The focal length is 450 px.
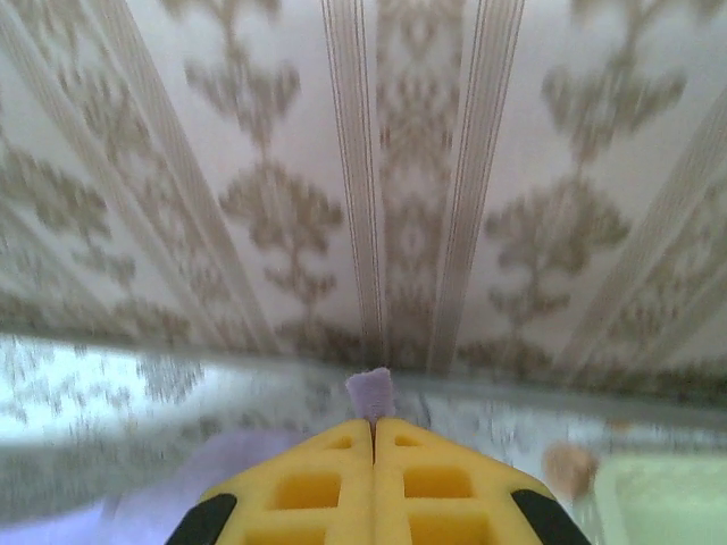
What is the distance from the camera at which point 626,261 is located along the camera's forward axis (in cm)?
22.9

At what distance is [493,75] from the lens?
0.530 ft

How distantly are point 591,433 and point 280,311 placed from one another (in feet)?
0.784

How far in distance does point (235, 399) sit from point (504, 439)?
0.203m

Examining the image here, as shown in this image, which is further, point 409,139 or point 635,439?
point 635,439

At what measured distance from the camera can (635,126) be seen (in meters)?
0.169

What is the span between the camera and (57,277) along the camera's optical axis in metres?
0.334

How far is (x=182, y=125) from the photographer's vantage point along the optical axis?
201 mm

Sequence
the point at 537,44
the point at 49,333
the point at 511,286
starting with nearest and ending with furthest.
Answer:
1. the point at 537,44
2. the point at 511,286
3. the point at 49,333

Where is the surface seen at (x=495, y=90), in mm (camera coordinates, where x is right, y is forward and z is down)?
(48, 166, -68)

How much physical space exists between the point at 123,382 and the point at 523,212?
1.084 ft

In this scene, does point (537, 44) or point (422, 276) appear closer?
point (537, 44)

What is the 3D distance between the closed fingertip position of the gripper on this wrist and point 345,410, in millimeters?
250

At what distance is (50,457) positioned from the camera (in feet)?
1.062

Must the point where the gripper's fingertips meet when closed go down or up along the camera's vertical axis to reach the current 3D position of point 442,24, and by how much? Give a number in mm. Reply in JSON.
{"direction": "up", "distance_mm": 120}

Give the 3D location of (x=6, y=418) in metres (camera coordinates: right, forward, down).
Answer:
(-0.283, 0.344, 0.115)

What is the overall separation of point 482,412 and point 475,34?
0.851ft

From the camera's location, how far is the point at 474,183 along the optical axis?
20.2cm

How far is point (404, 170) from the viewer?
203 millimetres

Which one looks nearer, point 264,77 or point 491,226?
point 264,77

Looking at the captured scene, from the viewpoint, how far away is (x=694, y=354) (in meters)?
0.288

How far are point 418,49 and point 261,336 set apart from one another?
261 mm

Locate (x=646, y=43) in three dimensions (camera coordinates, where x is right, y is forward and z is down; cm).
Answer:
(9.3, 14.5, -7.6)

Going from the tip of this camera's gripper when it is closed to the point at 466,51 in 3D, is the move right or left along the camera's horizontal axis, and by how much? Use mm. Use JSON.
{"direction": "right", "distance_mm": 34}

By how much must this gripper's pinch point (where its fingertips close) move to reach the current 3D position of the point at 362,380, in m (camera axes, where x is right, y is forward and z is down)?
(-0.002, 0.006, -0.011)

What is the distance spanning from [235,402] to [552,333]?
23.7 cm

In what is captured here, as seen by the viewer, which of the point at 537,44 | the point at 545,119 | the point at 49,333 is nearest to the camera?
the point at 537,44
